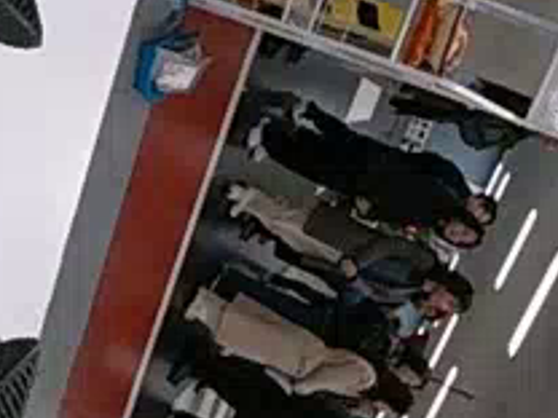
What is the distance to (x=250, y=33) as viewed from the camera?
303.4 centimetres

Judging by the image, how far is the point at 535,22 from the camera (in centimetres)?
162.5

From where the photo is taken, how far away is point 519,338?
6300 mm

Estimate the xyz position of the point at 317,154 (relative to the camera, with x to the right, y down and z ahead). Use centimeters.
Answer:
(24.6, -35.1, 369.0)

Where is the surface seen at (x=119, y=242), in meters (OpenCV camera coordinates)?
(-0.730, 0.153, 2.655)

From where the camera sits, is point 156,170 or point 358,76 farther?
point 358,76

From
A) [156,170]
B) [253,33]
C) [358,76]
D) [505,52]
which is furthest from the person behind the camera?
[358,76]

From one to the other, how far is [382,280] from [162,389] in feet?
6.331

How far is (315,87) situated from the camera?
4773mm

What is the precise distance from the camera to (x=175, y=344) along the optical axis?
4.102 metres

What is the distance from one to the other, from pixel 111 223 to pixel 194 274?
1.429 meters

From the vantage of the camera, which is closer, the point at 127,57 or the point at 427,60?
the point at 427,60

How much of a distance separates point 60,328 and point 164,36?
128.1 centimetres

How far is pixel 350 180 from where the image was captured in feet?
11.713

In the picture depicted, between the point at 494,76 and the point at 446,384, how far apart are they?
6078mm

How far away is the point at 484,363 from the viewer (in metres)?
7.229

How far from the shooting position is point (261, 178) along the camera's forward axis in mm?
4390

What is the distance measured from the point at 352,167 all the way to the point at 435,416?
4869 mm

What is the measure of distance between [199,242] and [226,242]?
56.2cm

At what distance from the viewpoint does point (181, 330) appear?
405.2 cm

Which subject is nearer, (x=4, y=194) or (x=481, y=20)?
(x=4, y=194)

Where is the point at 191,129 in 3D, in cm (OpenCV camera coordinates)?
(-43.5, -39.6, 289.0)

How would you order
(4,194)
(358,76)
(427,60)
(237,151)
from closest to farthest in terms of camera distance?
(4,194), (427,60), (237,151), (358,76)
